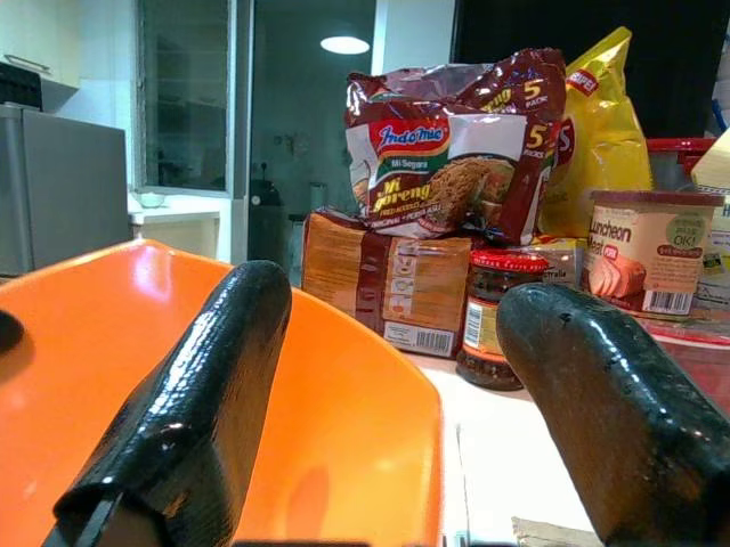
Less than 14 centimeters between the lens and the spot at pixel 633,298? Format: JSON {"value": false}
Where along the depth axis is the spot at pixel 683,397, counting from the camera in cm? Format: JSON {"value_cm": 6.0}
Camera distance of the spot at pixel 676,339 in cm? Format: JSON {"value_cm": 25.3}
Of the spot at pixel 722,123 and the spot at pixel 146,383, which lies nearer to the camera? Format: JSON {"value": "spot at pixel 146,383"}
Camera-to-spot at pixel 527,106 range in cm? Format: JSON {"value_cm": 39.5}
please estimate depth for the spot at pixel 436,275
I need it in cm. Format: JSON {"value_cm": 42.9}
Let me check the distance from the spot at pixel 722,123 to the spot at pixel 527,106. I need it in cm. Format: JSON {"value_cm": 27.5}
